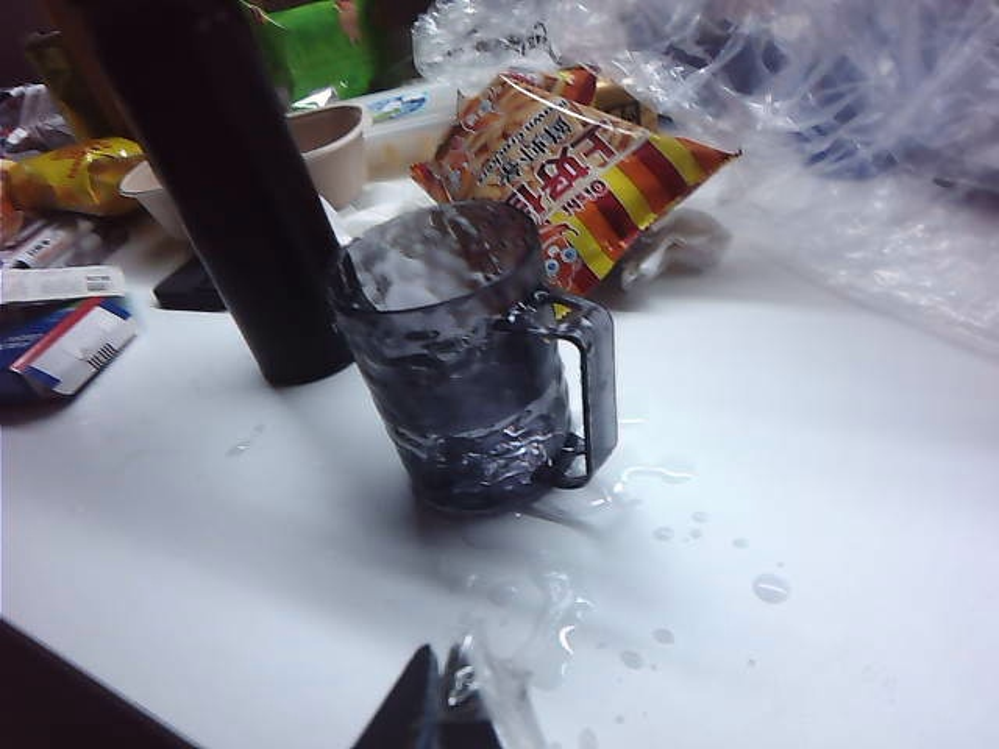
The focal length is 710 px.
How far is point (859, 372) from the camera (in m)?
0.293
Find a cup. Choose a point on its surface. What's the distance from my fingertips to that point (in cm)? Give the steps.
Where the fingertips would meet: at (442, 648), depth ≈ 9.6 cm
Cup: at (453, 323), depth ≈ 22.0 cm
Ahead = object depth - fingertip depth = 22.0 - 9.6 = 12.4 cm
Right of the fingertips ≈ -0.8 cm
Down from the fingertips ≈ -5.2 cm
Distance = sqrt(ahead^2 + right^2 + down^2) = sqrt(12.4^2 + (-0.8)^2 + (-5.2)^2) = 13.5 cm
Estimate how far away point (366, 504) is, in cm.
29.3
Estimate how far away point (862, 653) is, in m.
0.203
